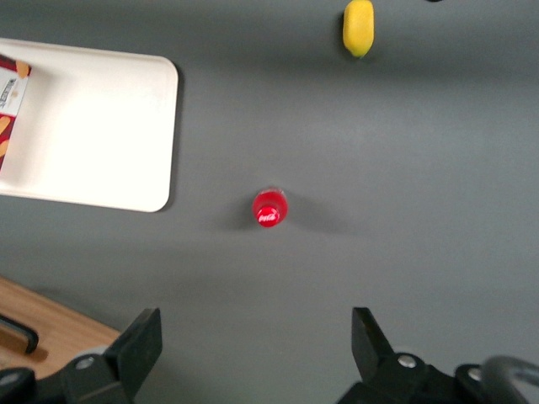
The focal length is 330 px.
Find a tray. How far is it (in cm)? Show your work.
Pixel: (93, 126)
Edge pixels: (74, 202), (92, 50)
Size in the image = sqrt((92 - 74)**2 + (202 - 50)**2) = 153 px
Real size ~ 26.9 cm
Depth = focal length * real size / size in the image = 330 * 26.9 / 153 = 58.0 cm
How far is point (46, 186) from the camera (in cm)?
57.5
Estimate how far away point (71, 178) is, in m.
0.573
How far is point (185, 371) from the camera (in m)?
0.613
